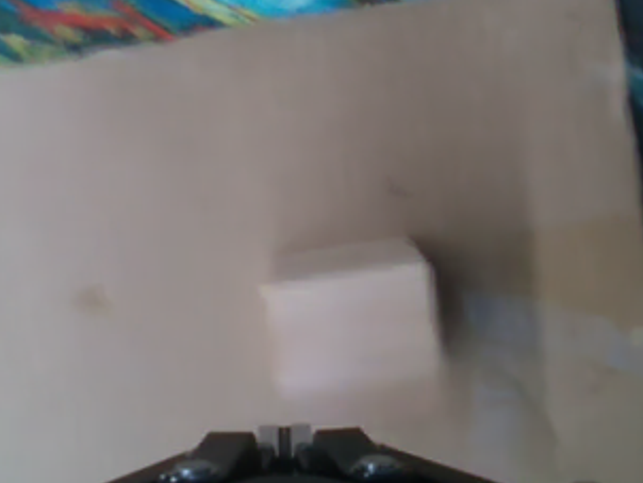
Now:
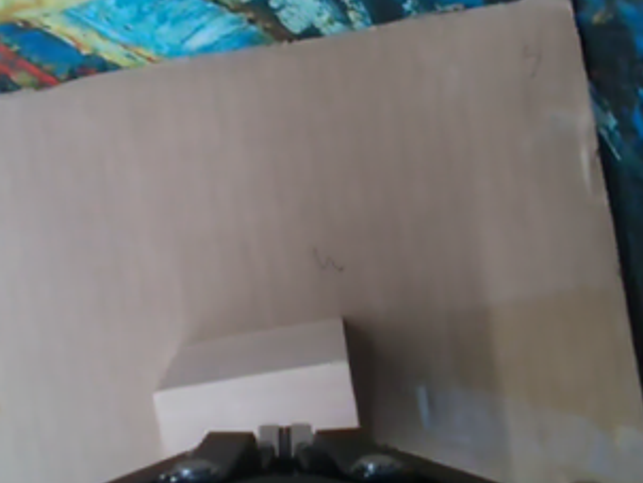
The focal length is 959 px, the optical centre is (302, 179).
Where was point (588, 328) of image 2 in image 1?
[615, 248]
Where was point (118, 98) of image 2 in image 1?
[227, 51]
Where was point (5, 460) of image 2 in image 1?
[130, 353]
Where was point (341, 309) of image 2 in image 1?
[408, 229]
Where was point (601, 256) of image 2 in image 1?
[627, 188]
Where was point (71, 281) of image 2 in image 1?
[186, 206]
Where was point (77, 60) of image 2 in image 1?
[190, 19]
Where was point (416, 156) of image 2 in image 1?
[477, 103]
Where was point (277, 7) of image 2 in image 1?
out of view
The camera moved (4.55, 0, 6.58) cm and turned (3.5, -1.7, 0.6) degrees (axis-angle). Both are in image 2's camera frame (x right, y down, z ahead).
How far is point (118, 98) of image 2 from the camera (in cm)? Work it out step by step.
In image 1: (227, 51)
Lens distortion: small
Corrected for the turn = (227, 51) rotated by (-3.5, 1.7, -0.6) degrees = (255, 111)
Shift in x = 255 - 118 = 137 px
Pixels from centre = 255 - 302 = -47 px
Depth = (focal length × move right - pixels from centre × move ahead) / shift = (959 × 4.55 - (-47) × 6.58) / 137 = (4363.45 - (-309.26)) / 137 = 4672.71 / 137 = 34.1 cm
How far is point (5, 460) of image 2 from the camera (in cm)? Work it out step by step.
In image 1: (130, 353)
Lens distortion: small
Corrected for the turn = (130, 353) rotated by (-3.5, 1.7, -0.6) degrees = (159, 415)
Shift in x = 159 - 5 = 154 px
Pixels from centre = 159 - 302 = -143 px
Depth = (focal length × move right - pixels from centre × move ahead) / shift = (959 × 4.55 - (-143) × 6.58) / 154 = (4363.45 - (-940.94)) / 154 = 5304.39 / 154 = 34.4 cm
